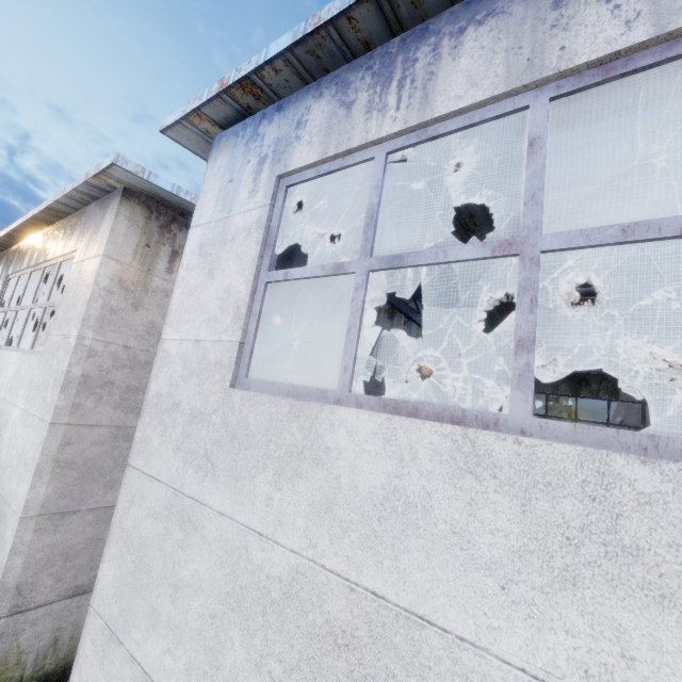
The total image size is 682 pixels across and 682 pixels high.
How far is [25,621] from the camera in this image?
4953 mm

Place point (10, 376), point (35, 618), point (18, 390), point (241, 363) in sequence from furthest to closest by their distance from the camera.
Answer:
1. point (10, 376)
2. point (18, 390)
3. point (35, 618)
4. point (241, 363)

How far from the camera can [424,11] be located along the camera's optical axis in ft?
8.68

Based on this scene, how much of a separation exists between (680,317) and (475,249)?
35.3ft

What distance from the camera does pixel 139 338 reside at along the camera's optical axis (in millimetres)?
6129

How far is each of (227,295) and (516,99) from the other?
108 inches

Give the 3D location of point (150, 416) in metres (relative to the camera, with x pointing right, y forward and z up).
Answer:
(-2.00, 3.58, -0.79)

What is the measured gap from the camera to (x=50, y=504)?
5160 millimetres

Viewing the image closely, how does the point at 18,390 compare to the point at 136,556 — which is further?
the point at 18,390

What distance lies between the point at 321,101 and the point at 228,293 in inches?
79.9

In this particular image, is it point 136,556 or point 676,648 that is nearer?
point 676,648

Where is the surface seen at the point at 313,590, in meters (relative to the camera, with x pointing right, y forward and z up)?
(-0.16, 2.06, -1.51)

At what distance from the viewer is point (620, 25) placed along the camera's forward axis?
6.11ft

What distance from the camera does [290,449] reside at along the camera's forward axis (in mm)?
2430

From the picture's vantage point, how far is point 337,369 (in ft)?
20.7

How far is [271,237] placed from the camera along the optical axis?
3264 mm

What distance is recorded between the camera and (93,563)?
563cm

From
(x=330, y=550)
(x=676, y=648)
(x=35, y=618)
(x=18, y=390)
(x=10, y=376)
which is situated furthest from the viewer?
(x=10, y=376)

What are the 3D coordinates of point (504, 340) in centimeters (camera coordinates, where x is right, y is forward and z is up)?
(640, 1335, 2)

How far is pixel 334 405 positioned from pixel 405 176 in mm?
3822

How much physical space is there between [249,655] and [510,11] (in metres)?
4.58

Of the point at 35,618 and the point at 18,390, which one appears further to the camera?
the point at 18,390

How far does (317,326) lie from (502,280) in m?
5.66
